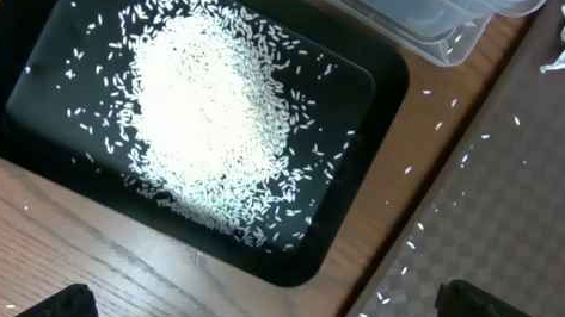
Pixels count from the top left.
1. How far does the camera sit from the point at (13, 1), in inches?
Approximately 9.9 in
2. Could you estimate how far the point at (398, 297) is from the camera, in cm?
Approximately 31.8 cm
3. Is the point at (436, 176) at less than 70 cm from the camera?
Yes
